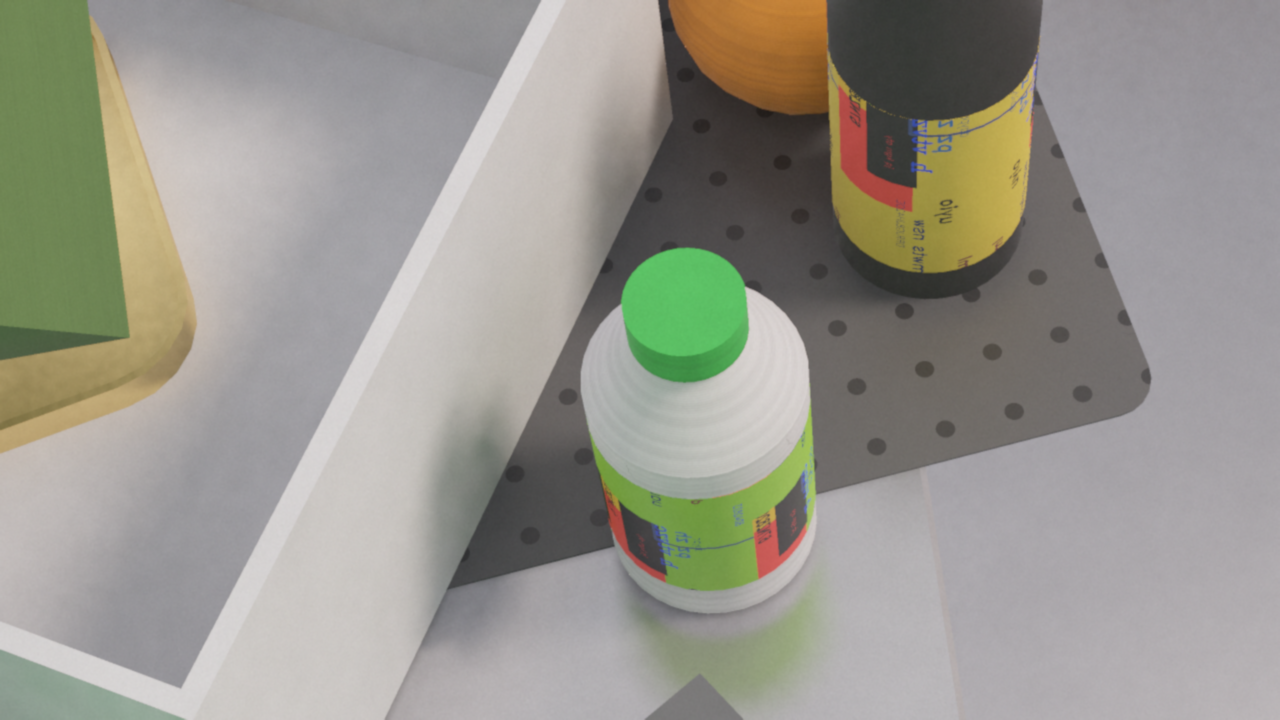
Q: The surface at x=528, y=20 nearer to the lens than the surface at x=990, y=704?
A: yes
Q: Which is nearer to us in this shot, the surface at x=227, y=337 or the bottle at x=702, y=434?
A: bottle at x=702, y=434
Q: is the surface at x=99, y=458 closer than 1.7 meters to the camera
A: yes
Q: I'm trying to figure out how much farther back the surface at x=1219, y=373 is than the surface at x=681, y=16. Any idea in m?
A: 0.959
